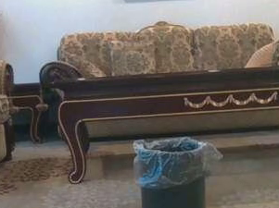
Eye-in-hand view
I want to know how far the surface at 89,48 is from the camera. Round it.
Answer:
3.5m
Determine whether the table at 228,93 is positioned farther from the camera than the trash bin at 172,185.
Answer:
Yes
Tell me how far into the scene the surface at 149,106 sits, measured from the camera. Round it.
Answer:
1.8m
Camera distance of the surface at 79,123? Round it.
Answer:
1.7m
The surface at 235,54 is further than the surface at 66,203 by how much? Round it.
Answer:
2.2m
The surface at 236,36 is how far from the camera? Round it.
Answer:
3.7m
What is the distance between the camera and the surface at 69,127? Round it.
Answer:
1.7m
